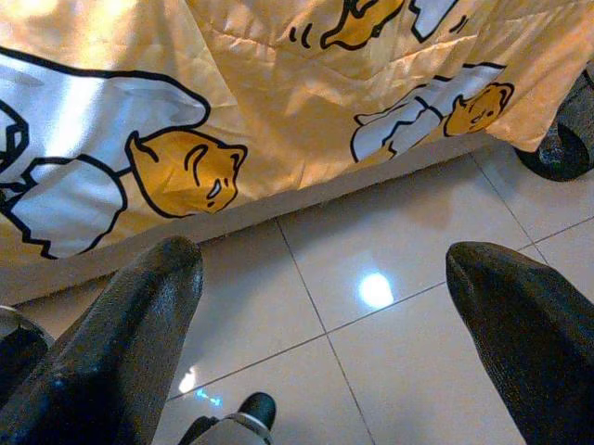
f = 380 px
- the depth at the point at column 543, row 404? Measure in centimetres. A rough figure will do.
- 7 centimetres
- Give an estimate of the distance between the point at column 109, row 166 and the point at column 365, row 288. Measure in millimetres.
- 555 millimetres
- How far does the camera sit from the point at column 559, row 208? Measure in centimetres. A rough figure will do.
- 89 centimetres
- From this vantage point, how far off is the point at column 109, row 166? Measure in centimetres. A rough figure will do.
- 33 centimetres
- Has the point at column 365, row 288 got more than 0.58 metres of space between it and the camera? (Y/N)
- Y
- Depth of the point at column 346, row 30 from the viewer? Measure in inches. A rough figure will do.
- 15 inches
